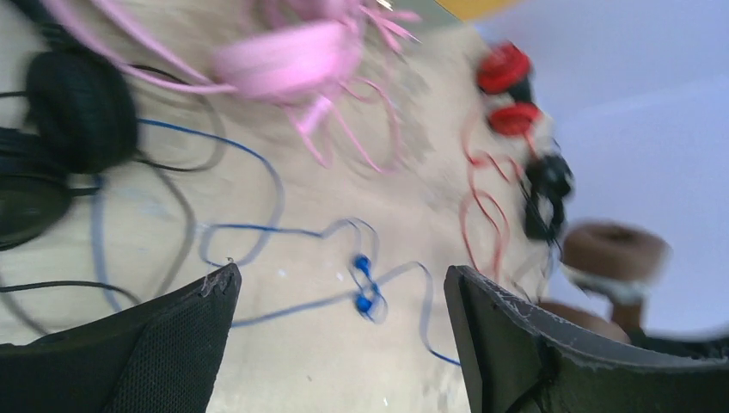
1. In which direction, leftward or rightward from the camera, would a sideways sweep of the ear cup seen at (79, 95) bring it into contact with the pink headphones?
rightward
2. If a robot mixed up left and right and fetched what it thought was the right one of the ear cup and the pink headphones in this image, which would it bring, the pink headphones or the ear cup?
the ear cup
